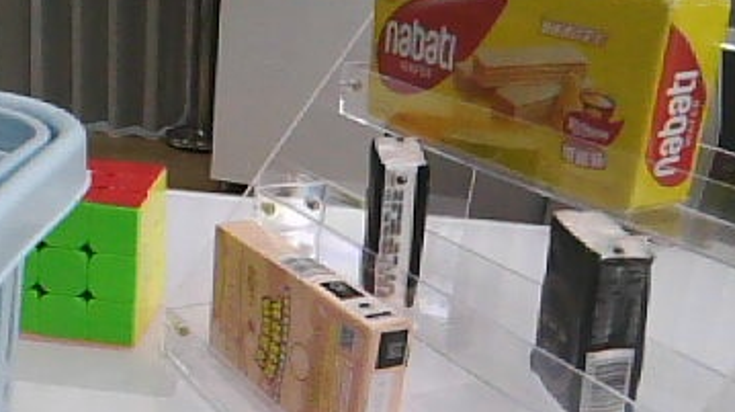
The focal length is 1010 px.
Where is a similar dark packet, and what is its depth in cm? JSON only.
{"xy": [396, 212], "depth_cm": 48.8}
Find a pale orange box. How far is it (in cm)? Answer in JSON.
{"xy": [310, 345], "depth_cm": 49.9}
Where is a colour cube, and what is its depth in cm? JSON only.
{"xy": [95, 253], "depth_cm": 59.1}
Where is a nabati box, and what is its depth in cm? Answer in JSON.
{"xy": [545, 48], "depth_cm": 46.2}
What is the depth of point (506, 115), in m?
0.488
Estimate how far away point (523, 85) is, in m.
0.476
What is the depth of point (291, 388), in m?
0.521
